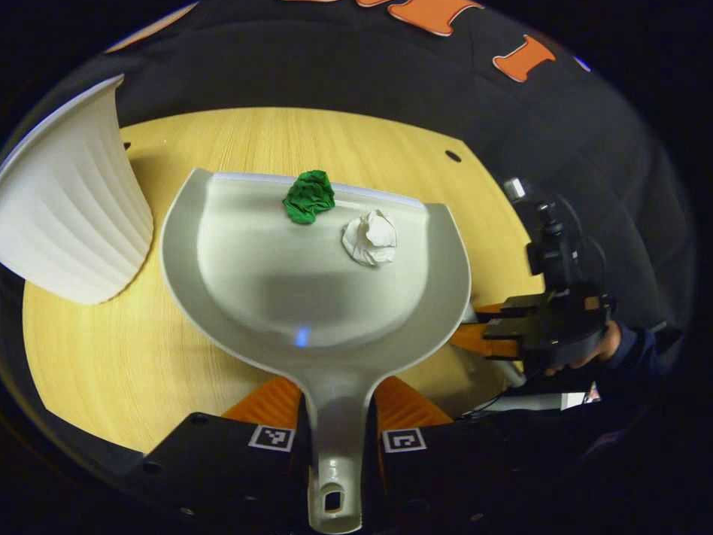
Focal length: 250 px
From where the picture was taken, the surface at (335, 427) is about 83 mm away.
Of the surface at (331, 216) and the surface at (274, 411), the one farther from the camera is the surface at (331, 216).
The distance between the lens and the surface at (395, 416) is 82 mm.
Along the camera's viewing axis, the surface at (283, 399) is 89 mm out.
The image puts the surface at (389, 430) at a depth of 67 mm.
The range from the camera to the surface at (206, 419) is 59 mm.
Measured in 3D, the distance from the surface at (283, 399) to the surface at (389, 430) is 50 mm.
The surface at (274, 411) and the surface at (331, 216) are 174 mm apart.
